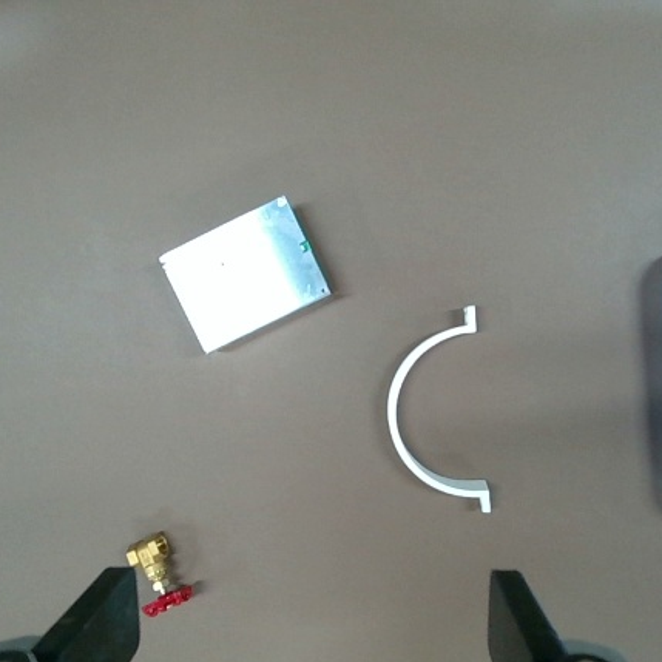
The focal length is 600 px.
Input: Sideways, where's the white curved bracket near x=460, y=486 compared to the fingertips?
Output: right: 11.6 centimeters
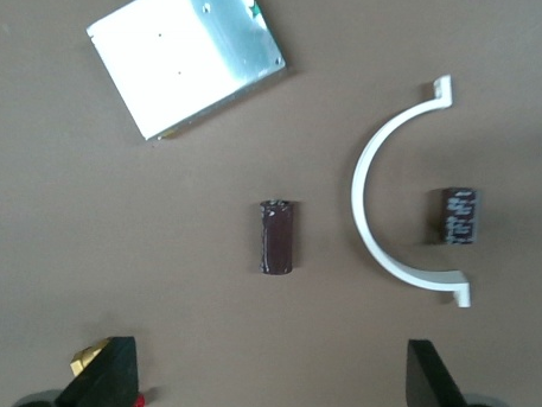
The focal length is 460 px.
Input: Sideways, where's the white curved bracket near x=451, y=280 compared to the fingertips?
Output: right: 14.3 centimeters
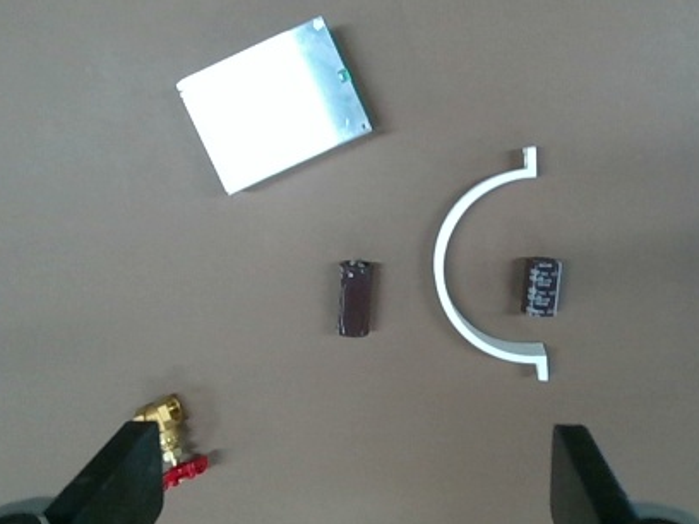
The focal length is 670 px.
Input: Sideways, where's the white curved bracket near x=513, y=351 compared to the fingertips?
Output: right: 10.8 centimeters
